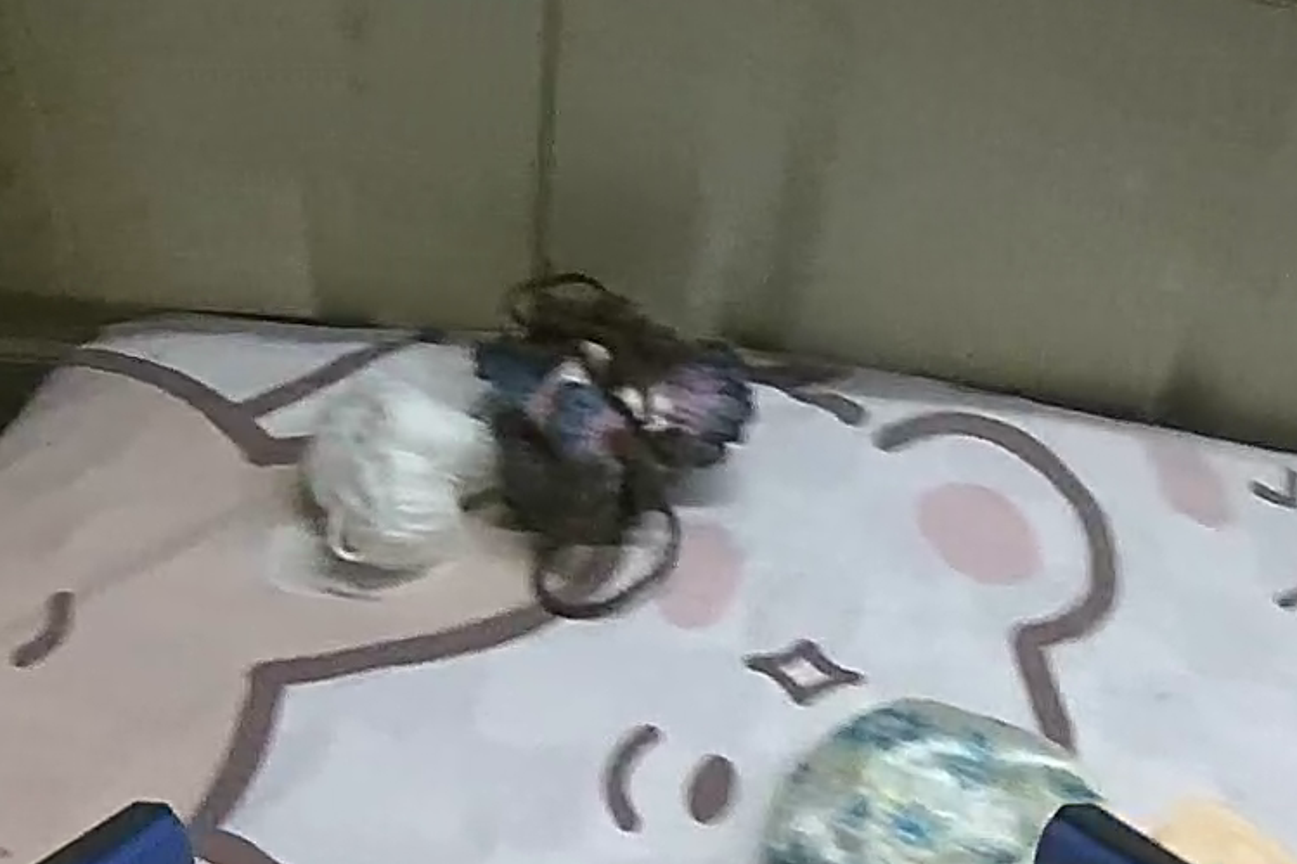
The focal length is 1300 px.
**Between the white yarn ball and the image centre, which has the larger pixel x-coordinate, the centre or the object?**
the centre

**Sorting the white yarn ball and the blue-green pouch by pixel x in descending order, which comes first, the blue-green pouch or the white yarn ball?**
the blue-green pouch

